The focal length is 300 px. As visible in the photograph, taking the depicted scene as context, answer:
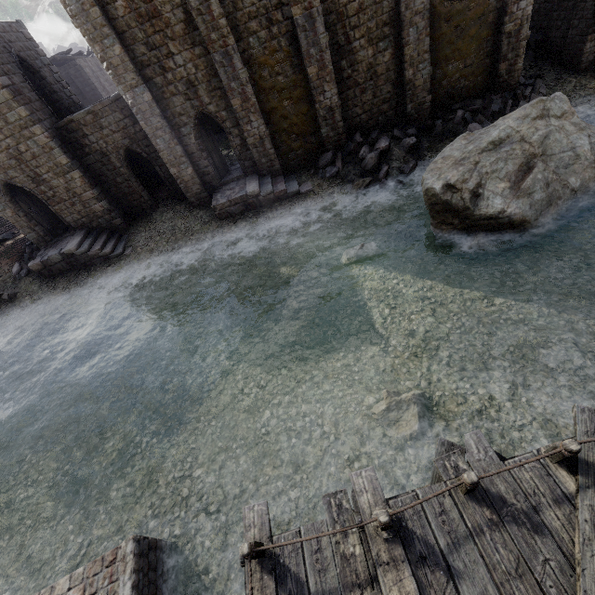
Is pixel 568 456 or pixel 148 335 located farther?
pixel 148 335

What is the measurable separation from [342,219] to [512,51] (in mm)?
12626

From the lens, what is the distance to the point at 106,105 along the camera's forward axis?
16.3 metres

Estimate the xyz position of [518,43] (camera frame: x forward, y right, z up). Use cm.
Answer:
(1552, 1152, 1326)

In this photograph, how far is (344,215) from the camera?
16.0 metres

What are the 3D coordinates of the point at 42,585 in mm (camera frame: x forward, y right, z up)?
(8195, -7030, -7926)

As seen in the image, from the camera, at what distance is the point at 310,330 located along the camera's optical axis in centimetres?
1174

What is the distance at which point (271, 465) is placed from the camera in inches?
341

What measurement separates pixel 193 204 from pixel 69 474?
15.3 meters

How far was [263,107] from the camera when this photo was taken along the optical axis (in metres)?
16.5

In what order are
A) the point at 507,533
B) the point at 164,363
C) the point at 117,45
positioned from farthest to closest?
the point at 117,45
the point at 164,363
the point at 507,533

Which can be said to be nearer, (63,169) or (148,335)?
(148,335)

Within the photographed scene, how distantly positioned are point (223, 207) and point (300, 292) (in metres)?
8.18

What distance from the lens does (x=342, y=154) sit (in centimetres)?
1808

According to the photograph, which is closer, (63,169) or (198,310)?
(198,310)

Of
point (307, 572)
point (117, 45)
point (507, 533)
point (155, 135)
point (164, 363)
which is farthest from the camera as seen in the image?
point (155, 135)

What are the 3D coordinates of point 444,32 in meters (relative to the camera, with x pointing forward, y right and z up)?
(15.16, 7.51, 13.53)

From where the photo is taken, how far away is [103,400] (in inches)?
485

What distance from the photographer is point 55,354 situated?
15.1 meters

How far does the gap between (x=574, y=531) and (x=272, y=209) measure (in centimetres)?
1681

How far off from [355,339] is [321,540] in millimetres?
6486

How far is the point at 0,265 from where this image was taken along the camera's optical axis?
21047mm

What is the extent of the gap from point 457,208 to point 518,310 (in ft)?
14.1
